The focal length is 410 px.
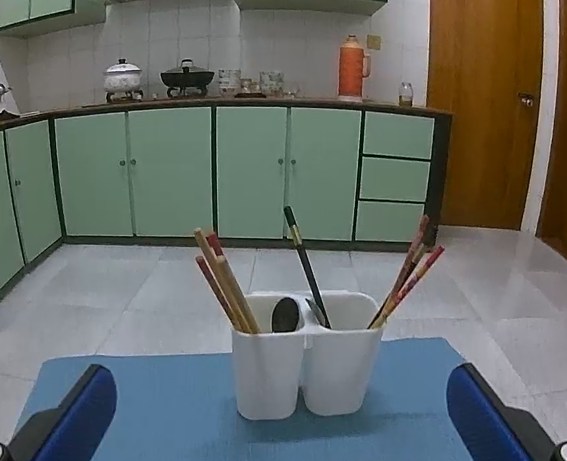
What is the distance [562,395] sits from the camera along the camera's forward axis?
106.8 centimetres

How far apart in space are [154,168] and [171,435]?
185.4 centimetres

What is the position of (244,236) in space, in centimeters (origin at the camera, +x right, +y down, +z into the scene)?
(-21.1, 3.1, 217.8)

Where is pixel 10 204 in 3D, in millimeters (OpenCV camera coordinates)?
(-1302, -145, 1618)

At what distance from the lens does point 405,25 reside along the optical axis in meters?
2.267

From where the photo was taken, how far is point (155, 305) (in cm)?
159.7

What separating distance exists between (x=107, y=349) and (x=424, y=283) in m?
1.424

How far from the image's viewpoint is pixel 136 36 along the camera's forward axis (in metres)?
2.297

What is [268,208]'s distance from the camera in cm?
211.8

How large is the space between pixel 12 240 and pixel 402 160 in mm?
1989

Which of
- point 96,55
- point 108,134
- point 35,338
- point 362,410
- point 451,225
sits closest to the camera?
point 362,410

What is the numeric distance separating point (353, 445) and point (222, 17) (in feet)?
8.187

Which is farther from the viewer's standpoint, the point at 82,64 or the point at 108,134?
the point at 82,64

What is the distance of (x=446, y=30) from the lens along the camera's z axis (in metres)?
2.262

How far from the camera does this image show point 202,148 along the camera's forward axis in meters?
2.019

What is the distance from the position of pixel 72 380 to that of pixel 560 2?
3229mm

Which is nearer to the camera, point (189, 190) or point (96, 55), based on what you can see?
point (189, 190)

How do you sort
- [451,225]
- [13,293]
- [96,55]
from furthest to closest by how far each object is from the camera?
[451,225]
[96,55]
[13,293]

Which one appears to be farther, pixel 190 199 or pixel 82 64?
pixel 82 64

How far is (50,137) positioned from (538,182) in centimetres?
321.3

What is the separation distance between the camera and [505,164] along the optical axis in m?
2.563

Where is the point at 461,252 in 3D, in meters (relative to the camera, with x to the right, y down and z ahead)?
(1.054, 0.121, 2.244)

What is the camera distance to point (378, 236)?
2160 millimetres
